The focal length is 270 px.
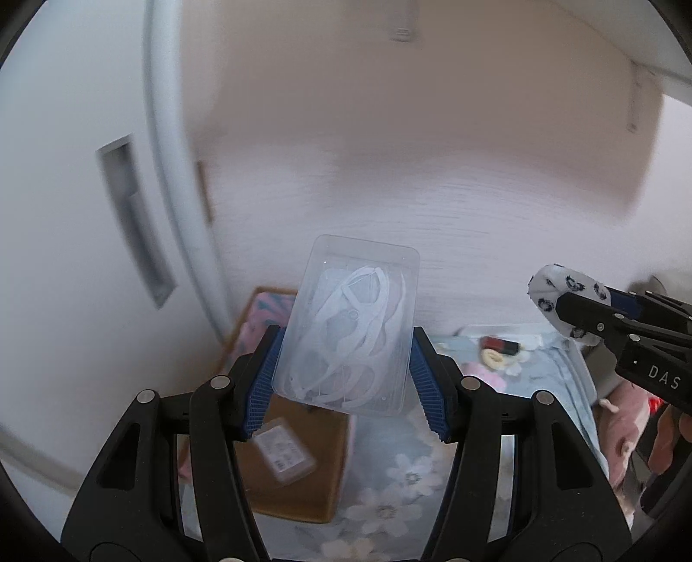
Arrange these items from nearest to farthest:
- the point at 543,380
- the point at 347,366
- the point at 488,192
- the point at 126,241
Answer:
the point at 347,366
the point at 126,241
the point at 488,192
the point at 543,380

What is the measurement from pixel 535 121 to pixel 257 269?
1.529 ft

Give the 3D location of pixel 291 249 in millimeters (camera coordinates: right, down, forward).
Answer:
(-79, -55, 389)

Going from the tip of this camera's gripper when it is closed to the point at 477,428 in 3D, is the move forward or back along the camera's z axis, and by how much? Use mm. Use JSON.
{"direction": "back", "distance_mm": 73}

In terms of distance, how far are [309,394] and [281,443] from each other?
0.997ft

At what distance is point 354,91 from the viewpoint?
0.766ft

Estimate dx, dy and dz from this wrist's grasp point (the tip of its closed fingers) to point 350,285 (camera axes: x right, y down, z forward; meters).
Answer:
(0.004, -0.035, 0.003)

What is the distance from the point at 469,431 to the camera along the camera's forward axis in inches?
2.27

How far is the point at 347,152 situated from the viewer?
28.7 cm

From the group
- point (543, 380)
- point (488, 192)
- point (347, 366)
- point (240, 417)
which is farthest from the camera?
point (543, 380)

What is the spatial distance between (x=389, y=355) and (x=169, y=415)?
94mm

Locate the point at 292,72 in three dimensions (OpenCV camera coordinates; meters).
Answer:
(-0.057, -0.234, 0.218)

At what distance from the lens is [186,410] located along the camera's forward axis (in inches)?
2.64

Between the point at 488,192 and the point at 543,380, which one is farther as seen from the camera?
the point at 543,380

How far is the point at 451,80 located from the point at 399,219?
0.196 meters

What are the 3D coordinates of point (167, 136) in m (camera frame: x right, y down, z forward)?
(-0.207, -0.175, 0.222)

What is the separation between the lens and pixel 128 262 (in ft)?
0.754

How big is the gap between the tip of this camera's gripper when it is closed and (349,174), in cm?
24.5

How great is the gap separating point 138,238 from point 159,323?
12.0 centimetres

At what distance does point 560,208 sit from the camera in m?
0.290

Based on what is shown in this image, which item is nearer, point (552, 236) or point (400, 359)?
point (400, 359)

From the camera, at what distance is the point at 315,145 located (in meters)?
0.282

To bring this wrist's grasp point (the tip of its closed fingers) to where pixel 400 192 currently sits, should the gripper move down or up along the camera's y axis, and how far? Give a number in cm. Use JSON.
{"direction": "up", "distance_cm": 15.3}

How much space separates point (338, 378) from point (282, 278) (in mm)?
337

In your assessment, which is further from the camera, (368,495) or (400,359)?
(368,495)

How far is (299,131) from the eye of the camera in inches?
10.64

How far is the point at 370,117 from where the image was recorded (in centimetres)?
25.4
